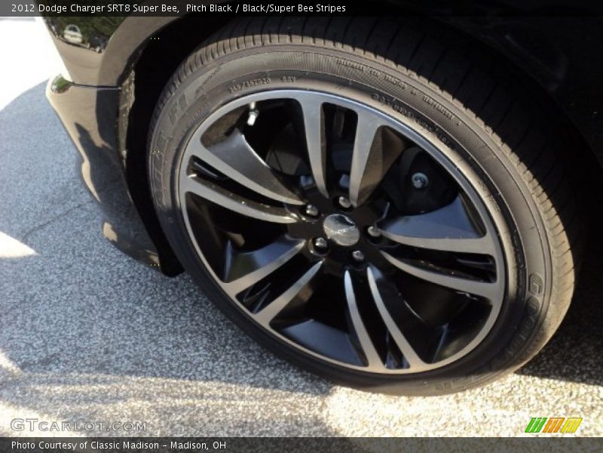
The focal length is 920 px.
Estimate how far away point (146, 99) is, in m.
1.552
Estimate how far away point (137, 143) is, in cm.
161.1
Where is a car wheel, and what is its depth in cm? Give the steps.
Pixel: (365, 199)
Edges: (166, 87), (564, 311)
Apparent size = √((564 − 166)² + (311 − 87)²) = 457 px
Physical size ≈ 71.0 cm
Distance from the camera = focal length × physical size / apparent size = 920 × 71.0 / 457 = 142.9 cm
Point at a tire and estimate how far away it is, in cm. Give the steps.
Pixel: (431, 114)
Edges: (190, 57), (570, 298)
Apparent size = √((570 − 190)² + (298 − 57)²) = 450 px
Physical size ≈ 65.4 cm
Distance from the camera = focal length × physical size / apparent size = 920 × 65.4 / 450 = 133.7 cm
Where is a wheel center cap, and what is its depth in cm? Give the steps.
Pixel: (341, 229)
Edges: (325, 219), (357, 241)
Apparent size = √((357 − 325)² + (241 − 219)²) = 39 px
Physical size ≈ 6.3 cm
Distance from the camera = focal length × physical size / apparent size = 920 × 6.3 / 39 = 148.6 cm
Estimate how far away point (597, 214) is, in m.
1.414
